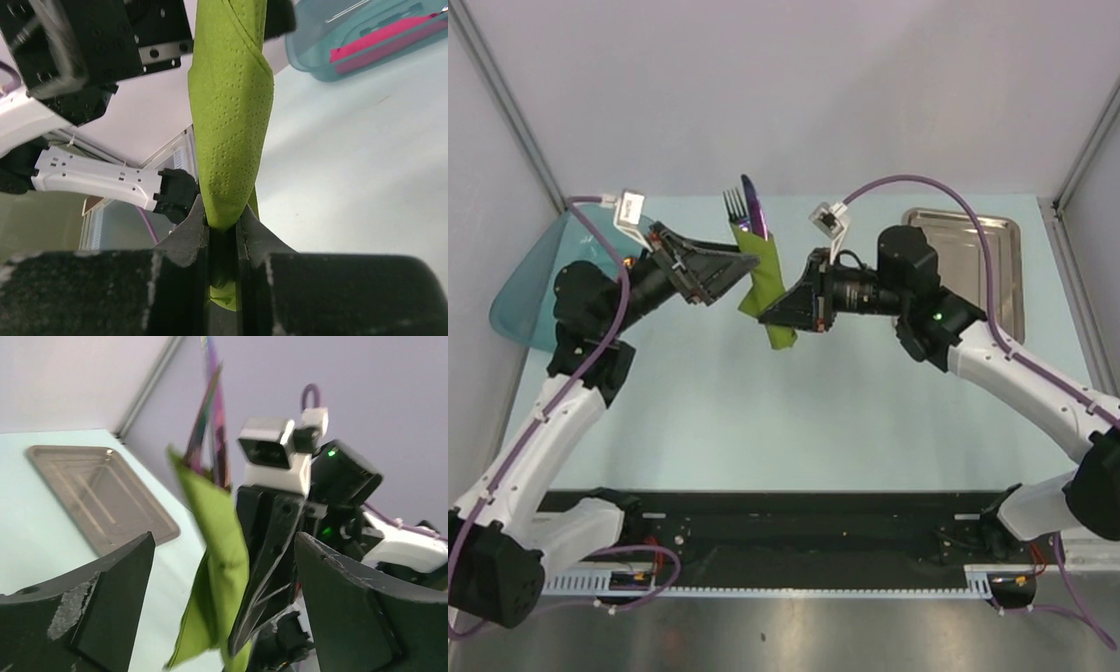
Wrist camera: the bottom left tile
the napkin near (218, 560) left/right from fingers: Left by 3 mm
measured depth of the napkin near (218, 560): 156 mm
